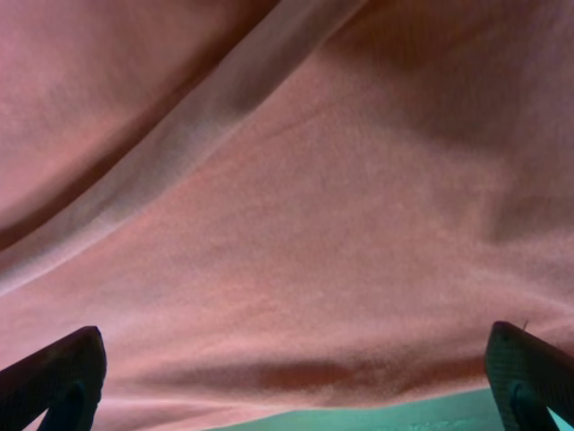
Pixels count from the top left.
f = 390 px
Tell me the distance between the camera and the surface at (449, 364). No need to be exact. The depth of the surface at (449, 364) is 15 cm.
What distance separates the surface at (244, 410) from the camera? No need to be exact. The distance between the lens and the surface at (244, 410) is 20 cm.
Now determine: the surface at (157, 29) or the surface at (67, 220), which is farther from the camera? Of the pair the surface at (157, 29) and the surface at (67, 220), the one farther out is the surface at (67, 220).
